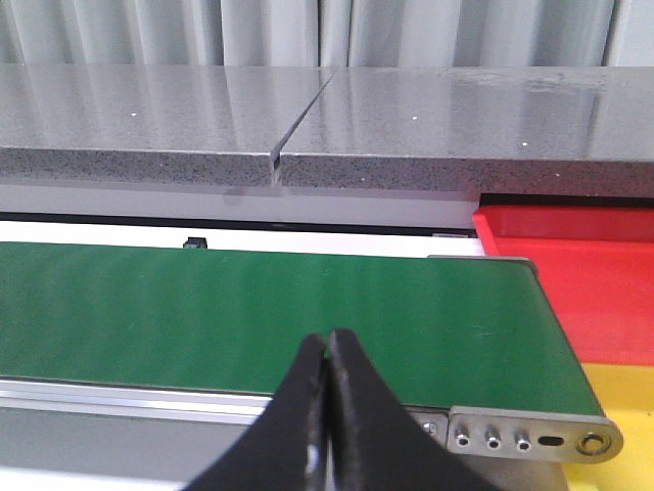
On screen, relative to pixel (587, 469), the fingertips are higher.
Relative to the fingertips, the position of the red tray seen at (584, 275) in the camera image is higher.
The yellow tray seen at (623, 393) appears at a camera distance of 33 centimeters.
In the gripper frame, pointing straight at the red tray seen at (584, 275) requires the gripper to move down.
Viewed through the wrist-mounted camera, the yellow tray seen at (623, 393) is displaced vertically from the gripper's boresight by 14 centimeters down.
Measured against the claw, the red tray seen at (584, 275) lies right.
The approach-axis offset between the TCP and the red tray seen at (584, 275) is 34 centimeters.
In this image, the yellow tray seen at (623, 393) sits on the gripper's right.
